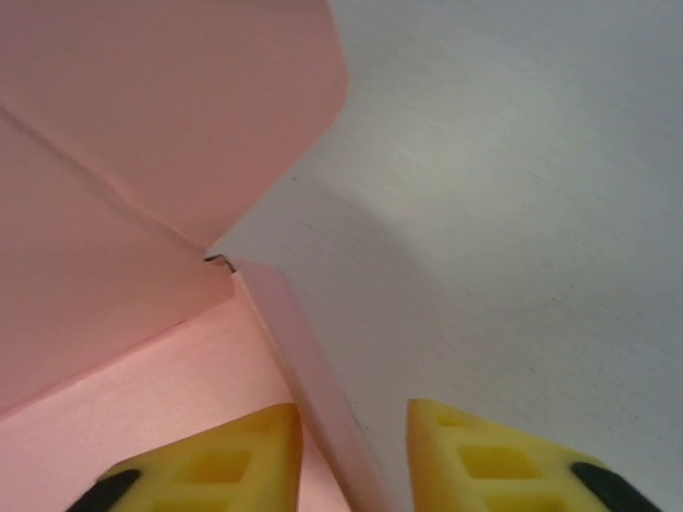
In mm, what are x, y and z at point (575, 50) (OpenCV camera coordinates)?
(61, -54, 110)

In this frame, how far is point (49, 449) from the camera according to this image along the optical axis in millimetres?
111

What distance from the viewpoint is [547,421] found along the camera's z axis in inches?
4.29

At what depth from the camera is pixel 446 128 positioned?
11.1 centimetres

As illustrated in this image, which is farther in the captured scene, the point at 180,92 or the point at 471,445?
the point at 180,92

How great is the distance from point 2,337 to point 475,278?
122 mm

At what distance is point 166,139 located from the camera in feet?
0.358

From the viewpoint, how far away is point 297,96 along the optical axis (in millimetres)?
110

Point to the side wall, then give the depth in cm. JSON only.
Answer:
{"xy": [287, 333], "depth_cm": 10.8}

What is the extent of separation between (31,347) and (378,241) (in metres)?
0.093

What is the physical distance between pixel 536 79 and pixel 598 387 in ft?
0.268

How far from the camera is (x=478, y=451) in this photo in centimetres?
7.1

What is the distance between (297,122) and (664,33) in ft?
0.322

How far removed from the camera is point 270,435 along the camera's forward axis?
2.97 inches

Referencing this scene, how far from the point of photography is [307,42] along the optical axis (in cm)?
11.1

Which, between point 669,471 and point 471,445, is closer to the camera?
point 471,445

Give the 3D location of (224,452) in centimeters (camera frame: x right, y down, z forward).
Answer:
(-2.0, 3.3, 7.2)

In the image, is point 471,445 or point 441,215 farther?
point 441,215
